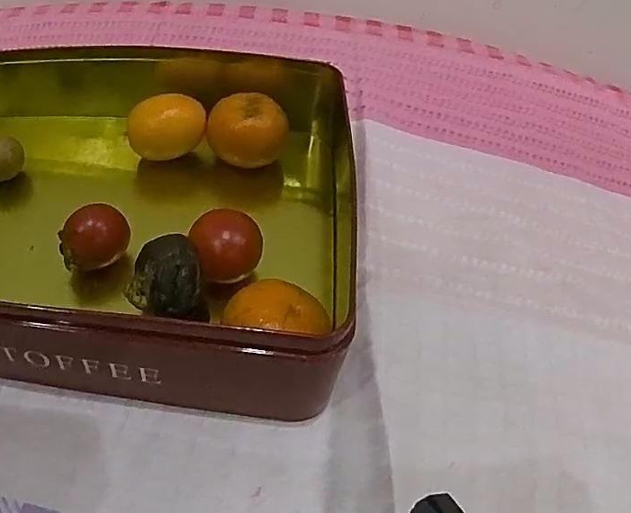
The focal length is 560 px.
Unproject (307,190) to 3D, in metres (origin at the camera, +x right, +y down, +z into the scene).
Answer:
(-0.003, -0.034, 0.285)

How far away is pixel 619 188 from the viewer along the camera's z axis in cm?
35.0

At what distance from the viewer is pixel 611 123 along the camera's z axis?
1.334ft

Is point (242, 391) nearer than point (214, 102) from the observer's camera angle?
Yes

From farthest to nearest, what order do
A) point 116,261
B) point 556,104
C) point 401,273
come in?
point 556,104, point 401,273, point 116,261

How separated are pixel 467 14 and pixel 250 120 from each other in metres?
0.271

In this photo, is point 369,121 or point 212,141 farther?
point 369,121

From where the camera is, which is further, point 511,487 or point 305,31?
point 305,31

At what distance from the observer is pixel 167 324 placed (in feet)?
0.521

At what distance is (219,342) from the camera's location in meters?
0.164

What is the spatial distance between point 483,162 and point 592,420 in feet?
0.553

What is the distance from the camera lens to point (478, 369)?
0.228 meters

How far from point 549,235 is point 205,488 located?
0.230 m

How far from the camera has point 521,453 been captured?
204 mm

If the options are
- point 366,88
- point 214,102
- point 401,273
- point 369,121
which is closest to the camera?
point 401,273

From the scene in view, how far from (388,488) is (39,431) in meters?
0.129

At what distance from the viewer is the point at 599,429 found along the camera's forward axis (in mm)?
219

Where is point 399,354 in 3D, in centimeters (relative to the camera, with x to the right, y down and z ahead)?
(3.5, 3.9, 22.5)

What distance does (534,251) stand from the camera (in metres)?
0.286

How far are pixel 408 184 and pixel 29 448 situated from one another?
227mm

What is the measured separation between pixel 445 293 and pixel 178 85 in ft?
0.578

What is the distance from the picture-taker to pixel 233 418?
19.4cm

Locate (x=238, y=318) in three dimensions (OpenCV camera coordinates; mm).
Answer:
(-26, 21, 186)
